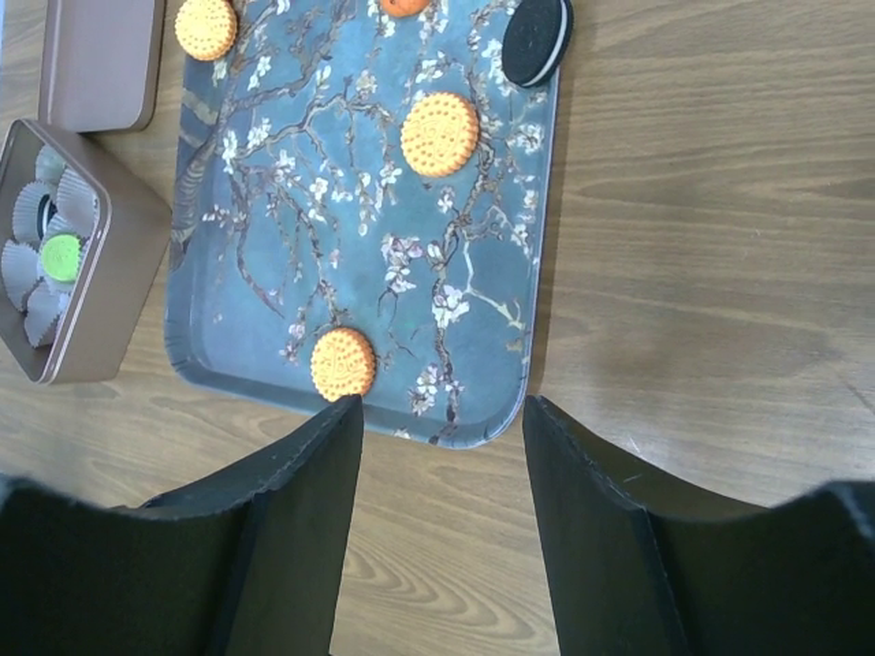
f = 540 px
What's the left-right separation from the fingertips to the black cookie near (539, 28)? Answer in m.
Right 0.049m

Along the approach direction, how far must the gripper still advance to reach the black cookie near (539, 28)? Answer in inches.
~8.1in

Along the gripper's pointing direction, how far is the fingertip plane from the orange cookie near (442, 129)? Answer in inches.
~7.9in

